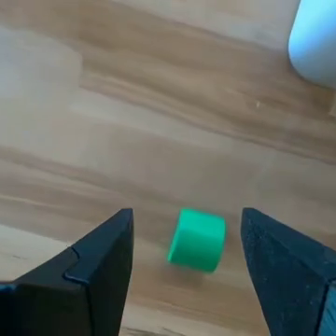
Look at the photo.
Judging by the image, how wide do you think the green block at (196, 240) is in mm?
Roughly 33 mm
I'd like the distance from the camera to the green block at (196, 240). (in mm)
Roughly 193 mm
